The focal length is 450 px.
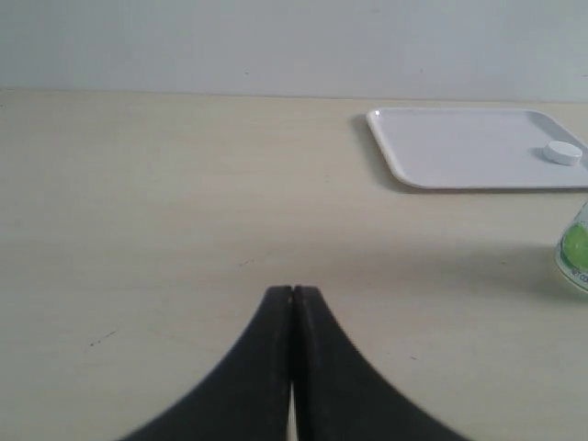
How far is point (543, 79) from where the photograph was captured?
674mm

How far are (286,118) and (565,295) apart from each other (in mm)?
377

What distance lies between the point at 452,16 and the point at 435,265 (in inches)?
15.41

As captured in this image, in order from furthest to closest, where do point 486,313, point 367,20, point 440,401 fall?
point 367,20 > point 486,313 > point 440,401

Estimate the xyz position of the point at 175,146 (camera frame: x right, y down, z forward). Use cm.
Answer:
(-13.7, -6.3, 53.0)

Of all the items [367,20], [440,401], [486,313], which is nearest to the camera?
[440,401]

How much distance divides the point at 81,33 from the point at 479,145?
0.53 metres

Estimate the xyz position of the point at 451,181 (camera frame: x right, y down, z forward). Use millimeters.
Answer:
(172, -20, 492)

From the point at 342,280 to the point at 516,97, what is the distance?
491 millimetres

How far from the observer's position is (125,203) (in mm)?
436

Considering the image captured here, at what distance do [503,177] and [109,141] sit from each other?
0.45 metres

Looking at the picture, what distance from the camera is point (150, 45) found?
24.27 inches

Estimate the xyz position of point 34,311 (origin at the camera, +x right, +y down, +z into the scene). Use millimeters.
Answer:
(-185, 80, 327)

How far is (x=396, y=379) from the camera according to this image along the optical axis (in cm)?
29.6

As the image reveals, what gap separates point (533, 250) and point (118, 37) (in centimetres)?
55.6

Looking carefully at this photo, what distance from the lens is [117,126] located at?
0.56 m

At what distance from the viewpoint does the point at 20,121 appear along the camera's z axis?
56.0 cm

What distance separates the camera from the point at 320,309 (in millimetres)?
96

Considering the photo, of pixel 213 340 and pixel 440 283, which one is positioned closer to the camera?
pixel 213 340

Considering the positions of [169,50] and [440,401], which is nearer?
[440,401]

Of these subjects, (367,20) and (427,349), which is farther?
(367,20)

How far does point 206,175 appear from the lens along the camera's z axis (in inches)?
19.00

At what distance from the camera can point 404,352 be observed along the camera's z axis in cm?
31.3
